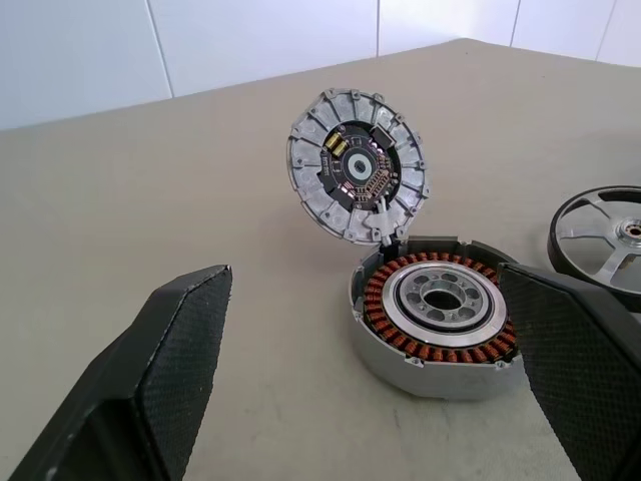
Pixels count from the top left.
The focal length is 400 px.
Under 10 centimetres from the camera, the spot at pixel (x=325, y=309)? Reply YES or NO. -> NO
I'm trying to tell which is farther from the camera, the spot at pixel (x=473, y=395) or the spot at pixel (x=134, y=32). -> the spot at pixel (x=134, y=32)
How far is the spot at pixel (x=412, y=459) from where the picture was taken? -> 15.4 centimetres
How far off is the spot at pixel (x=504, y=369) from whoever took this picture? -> 15.7 centimetres
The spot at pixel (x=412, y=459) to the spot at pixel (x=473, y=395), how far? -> 3.9 centimetres
